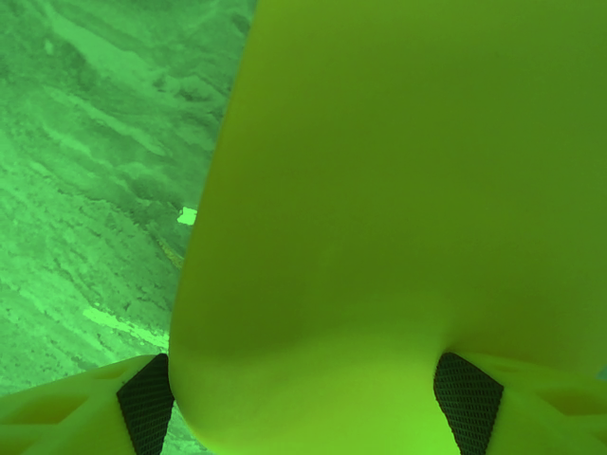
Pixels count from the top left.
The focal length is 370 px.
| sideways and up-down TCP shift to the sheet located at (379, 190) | Right by 0.014 m, up by 0.047 m. |
